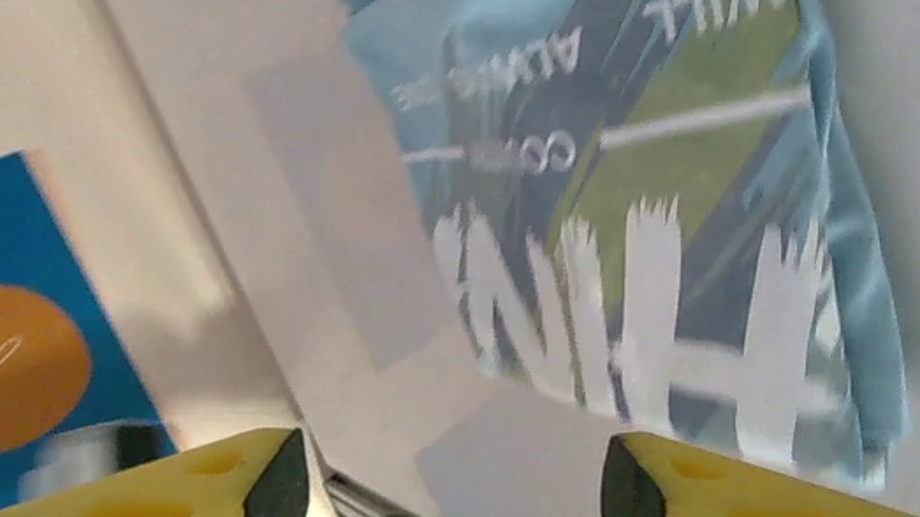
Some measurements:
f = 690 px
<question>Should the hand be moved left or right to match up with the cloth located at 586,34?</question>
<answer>right</answer>
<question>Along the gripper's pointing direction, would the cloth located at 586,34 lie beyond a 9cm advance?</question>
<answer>yes</answer>
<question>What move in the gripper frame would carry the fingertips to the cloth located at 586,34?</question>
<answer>right 4.2cm, up 2.5cm and forward 15.4cm</answer>
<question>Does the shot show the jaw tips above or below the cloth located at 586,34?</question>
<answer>below</answer>
